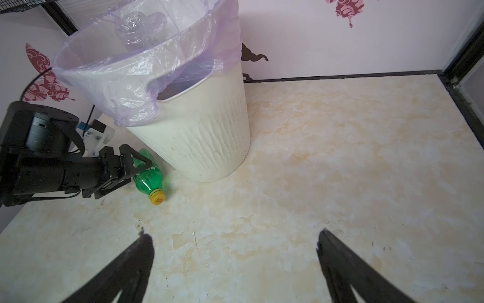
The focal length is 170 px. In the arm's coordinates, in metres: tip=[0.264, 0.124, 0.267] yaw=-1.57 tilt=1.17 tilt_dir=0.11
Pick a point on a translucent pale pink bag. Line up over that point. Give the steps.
Translucent pale pink bag: at (130, 78)
Spot straight below the gripper: (269, 275)
Gap right in the picture ≈ -0.092 m
Gap up in the picture ≈ 0.129 m
Picture right, in the arm's axes = (cos(yaw), sin(yaw)) = (cos(-1.57), sin(-1.57)) = (0.001, -1.000)
Picture up, in the arm's axes = (-sin(yaw), cos(yaw)) = (1.000, 0.001)
Move = gap right · picture right + gap up · picture up = -0.092 · (0.001, -1.000) + 0.129 · (1.000, 0.001) = (0.129, 0.092) m
Goal = tip + move = (0.264, 0.124) + (0.129, 0.092) = (0.393, 0.216) m
Distance to move = √(0.129² + 0.092²) = 0.158 m
Already lined up (within 0.02 m)? 0.158 ≥ 0.02, so no
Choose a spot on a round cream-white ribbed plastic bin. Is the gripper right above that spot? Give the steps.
Round cream-white ribbed plastic bin: at (204, 147)
Spot straight below the gripper: (269, 275)
Gap right in the picture ≈ -0.076 m
Gap up in the picture ≈ 0.160 m
Picture right, in the arm's axes = (cos(yaw), sin(yaw)) = (cos(-1.57), sin(-1.57)) = (0.001, -1.000)
Picture up, in the arm's axes = (-sin(yaw), cos(yaw)) = (1.000, 0.001)
Move = gap right · picture right + gap up · picture up = -0.076 · (0.001, -1.000) + 0.160 · (1.000, 0.001) = (0.160, 0.076) m
Goal = tip + move = (0.264, 0.124) + (0.160, 0.076) = (0.424, 0.200) m
Distance to move = √(0.160² + 0.076²) = 0.177 m
Lined up (within 0.02 m)? 0.177 ≥ 0.02, so no
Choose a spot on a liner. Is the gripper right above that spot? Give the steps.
Liner: at (182, 49)
Spot straight below the gripper: (269, 275)
Gap right in the picture ≈ -0.042 m
Gap up in the picture ≈ 0.158 m
Picture right, in the arm's axes = (cos(yaw), sin(yaw)) = (cos(-1.57), sin(-1.57)) = (0.001, -1.000)
Picture up, in the arm's axes = (-sin(yaw), cos(yaw)) = (1.000, 0.001)
Move = gap right · picture right + gap up · picture up = -0.042 · (0.001, -1.000) + 0.158 · (1.000, 0.001) = (0.158, 0.042) m
Goal = tip + move = (0.264, 0.124) + (0.158, 0.042) = (0.422, 0.166) m
Distance to move = √(0.158² + 0.042²) = 0.163 m
Lined up (within 0.02 m)? 0.163 ≥ 0.02, so no
